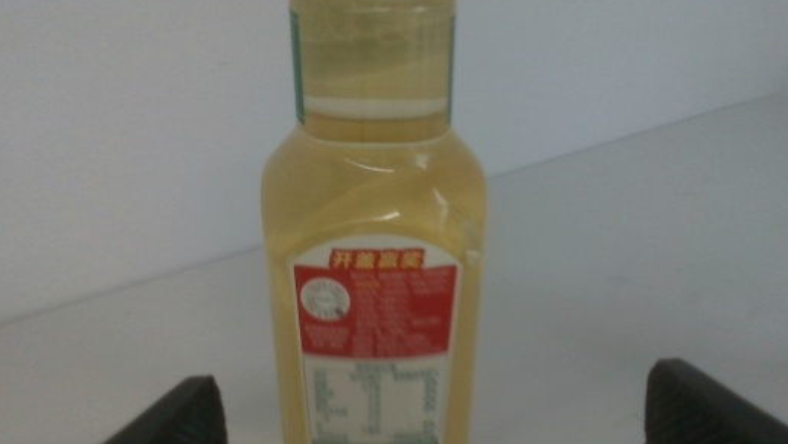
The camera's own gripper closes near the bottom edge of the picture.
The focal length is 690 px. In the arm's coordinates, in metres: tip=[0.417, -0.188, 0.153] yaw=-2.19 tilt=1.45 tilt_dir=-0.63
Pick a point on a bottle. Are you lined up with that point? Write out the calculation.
Bottle: at (378, 273)
Where the gripper would land, going straight down: below the image
Offset right in the image: about -0.013 m
Offset up in the image: about 0.061 m
Image right, in the arm's axes = (cos(yaw), sin(yaw)) = (cos(-2.19), sin(-2.19)) = (-0.580, -0.814)
Image up, in the arm's axes = (-sin(yaw), cos(yaw)) = (0.814, -0.580)
Move = offset right * image right + offset up * image up = -0.013 * (-0.580, -0.814) + 0.061 * (0.814, -0.580) = (0.057, -0.025) m
Goal = tip + move = (0.417, -0.188) + (0.057, -0.025) = (0.474, -0.213) m
Length of the move = sqrt(0.057^2 + (-0.025)^2) = 0.062 m
Lined up (within 0.02 m)? 0.062 >= 0.02, so no
